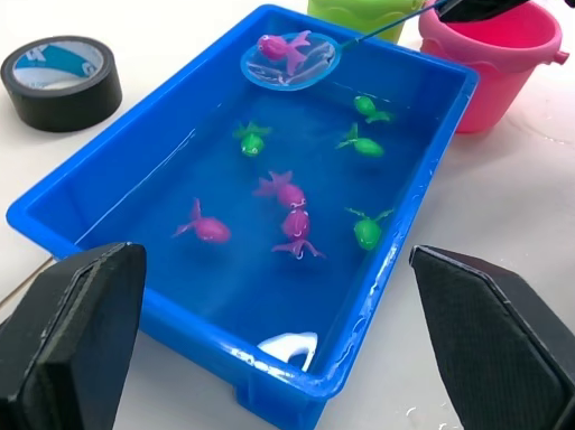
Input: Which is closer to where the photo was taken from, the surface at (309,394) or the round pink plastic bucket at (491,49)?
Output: That's the surface at (309,394).
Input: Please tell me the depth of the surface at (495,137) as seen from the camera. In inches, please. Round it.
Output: It's roughly 17 in from the lens.
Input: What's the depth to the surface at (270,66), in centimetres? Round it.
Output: The depth is 33 cm.
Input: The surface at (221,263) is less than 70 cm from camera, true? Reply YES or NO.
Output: YES.
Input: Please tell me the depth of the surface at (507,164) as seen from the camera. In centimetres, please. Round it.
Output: Roughly 41 cm.
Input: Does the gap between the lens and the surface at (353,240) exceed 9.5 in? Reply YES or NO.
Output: YES.
